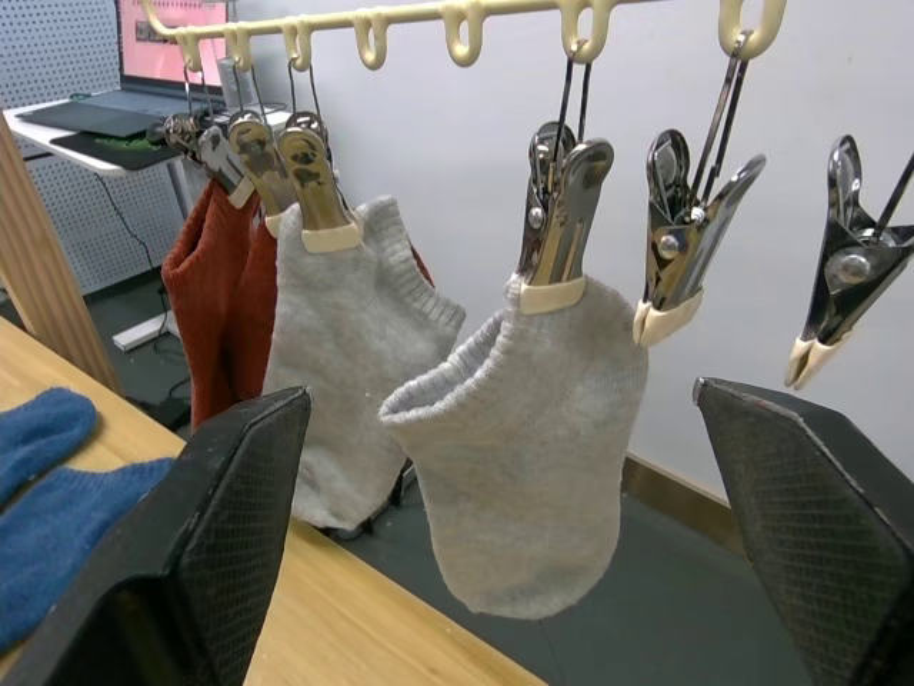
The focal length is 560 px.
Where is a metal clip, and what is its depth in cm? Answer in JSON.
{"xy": [687, 225], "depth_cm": 13.0}
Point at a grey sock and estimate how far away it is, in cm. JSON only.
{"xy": [516, 432], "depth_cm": 18.6}
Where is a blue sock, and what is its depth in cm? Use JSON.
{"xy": [43, 432], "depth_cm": 35.8}
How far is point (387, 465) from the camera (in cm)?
27.4
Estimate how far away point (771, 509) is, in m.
0.081
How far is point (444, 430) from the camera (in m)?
0.181
